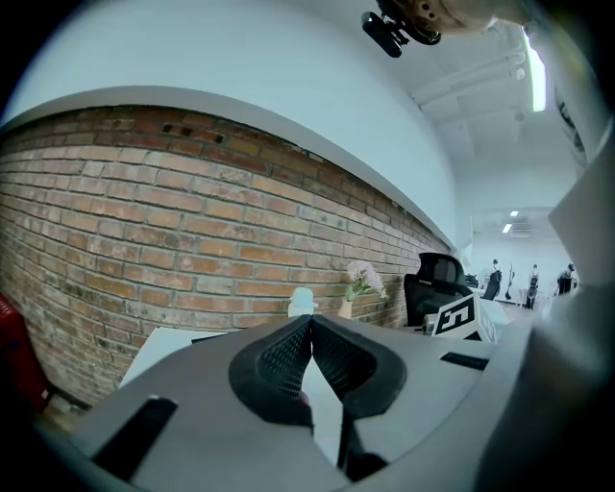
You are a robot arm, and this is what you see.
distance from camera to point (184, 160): 0.321 metres
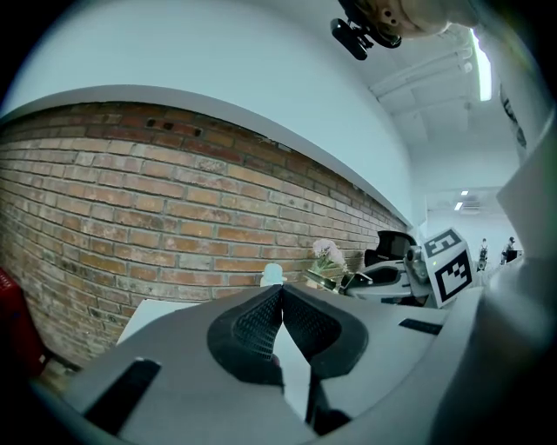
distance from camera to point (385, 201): 0.902 metres
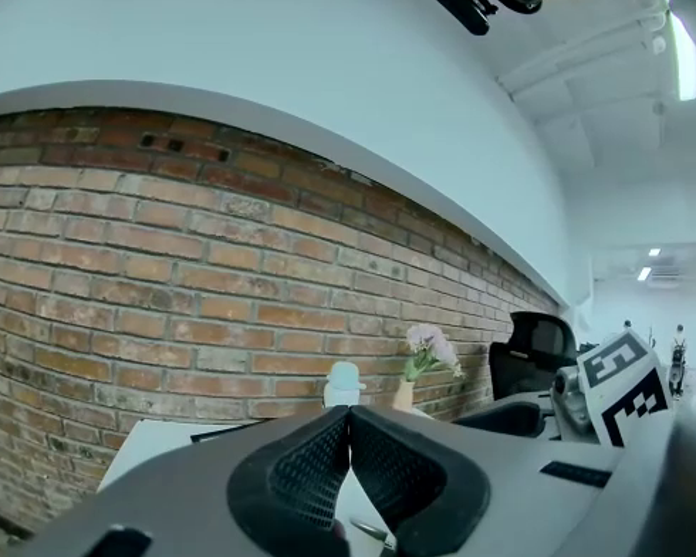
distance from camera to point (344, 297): 0.555 metres
